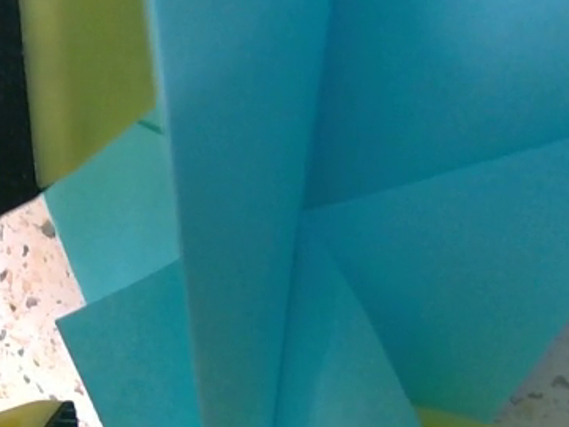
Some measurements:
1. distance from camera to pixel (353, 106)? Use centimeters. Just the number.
9.3
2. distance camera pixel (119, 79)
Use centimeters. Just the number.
7.4
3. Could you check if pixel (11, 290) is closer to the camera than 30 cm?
yes
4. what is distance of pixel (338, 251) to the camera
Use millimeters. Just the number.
95
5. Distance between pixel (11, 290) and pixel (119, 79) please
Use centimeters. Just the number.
6.7
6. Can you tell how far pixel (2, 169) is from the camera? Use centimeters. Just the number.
6.4
